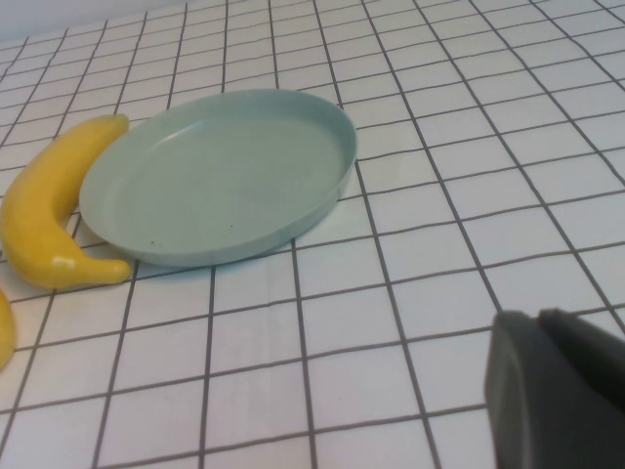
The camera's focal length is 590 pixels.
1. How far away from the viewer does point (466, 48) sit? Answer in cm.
Estimated at 52.0 cm.
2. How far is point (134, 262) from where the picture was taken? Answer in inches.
The depth is 14.5 in.
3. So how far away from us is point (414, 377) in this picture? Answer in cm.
Its depth is about 27.2 cm.
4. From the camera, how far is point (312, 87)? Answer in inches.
20.1 in, roughly.
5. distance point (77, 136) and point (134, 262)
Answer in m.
approx 0.135 m
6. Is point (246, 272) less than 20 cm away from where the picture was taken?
nope
